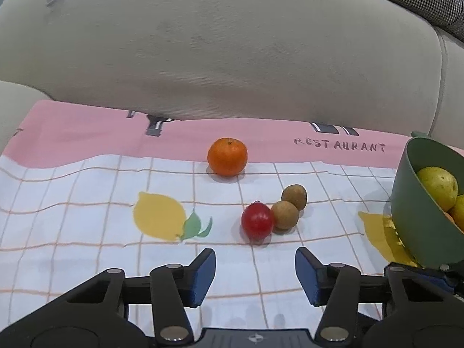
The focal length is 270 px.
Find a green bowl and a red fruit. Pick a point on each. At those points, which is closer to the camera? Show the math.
Green bowl: pixel (433, 222), depth ~ 20.6 cm
Red fruit: pixel (257, 220), depth ~ 23.3 cm
Compare the depths: 20.6 < 23.3
Closer to the camera: green bowl
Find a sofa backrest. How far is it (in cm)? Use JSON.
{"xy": [217, 47], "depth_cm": 37.1}
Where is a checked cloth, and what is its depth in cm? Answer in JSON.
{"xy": [71, 237], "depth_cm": 20.5}
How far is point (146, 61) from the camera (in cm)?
35.9
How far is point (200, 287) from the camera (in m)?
0.104
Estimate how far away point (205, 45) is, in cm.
36.6
